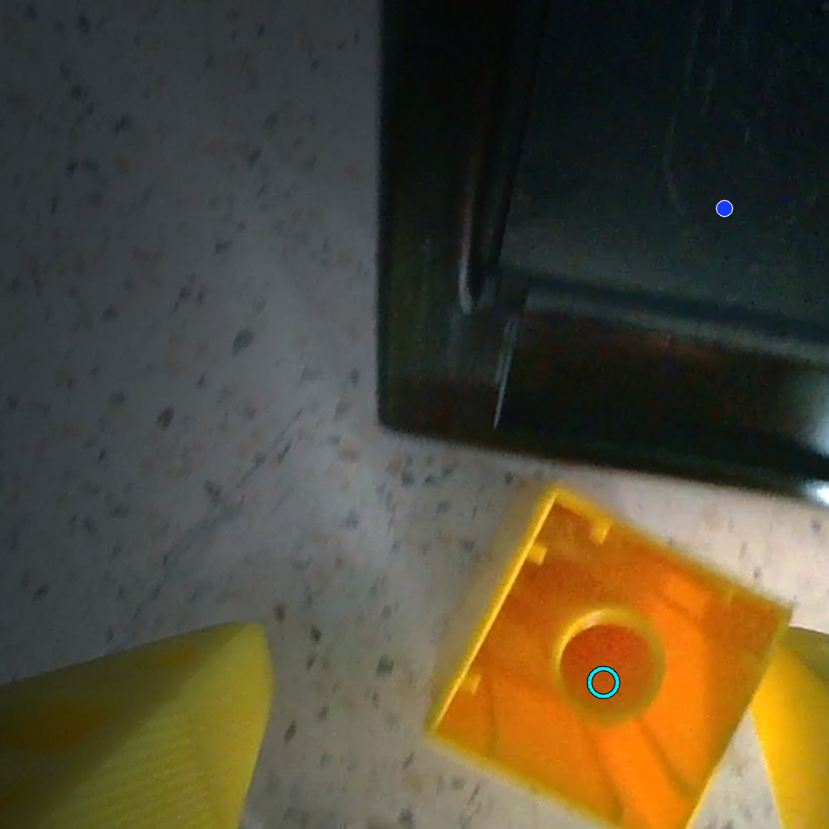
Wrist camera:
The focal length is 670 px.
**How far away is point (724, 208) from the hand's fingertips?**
8.5 centimeters

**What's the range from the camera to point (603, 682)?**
7.9 centimeters

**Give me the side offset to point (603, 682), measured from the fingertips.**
Right by 1.1 centimeters

